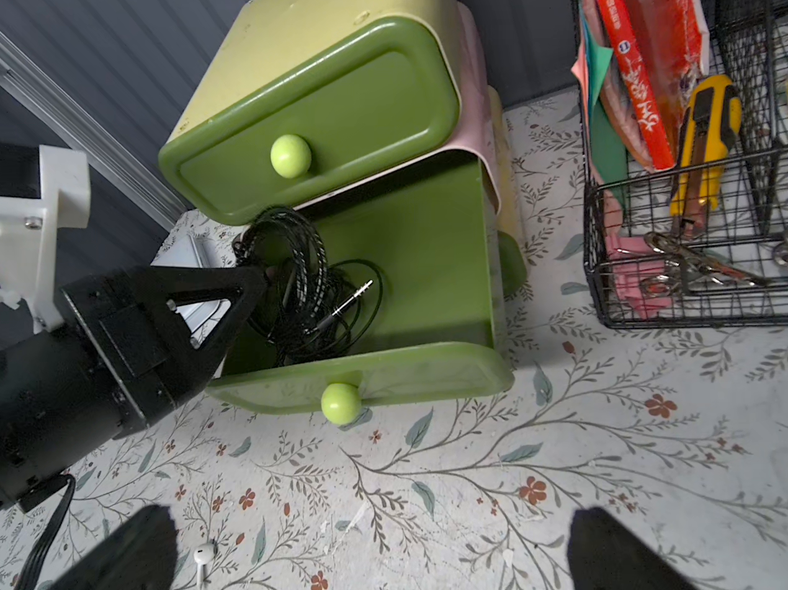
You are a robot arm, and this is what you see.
(1) Is moving up or moving down in the wrist cam view what aims the gripper at the pale green knob @ (288,151)?
Options: up | down
Solution: up
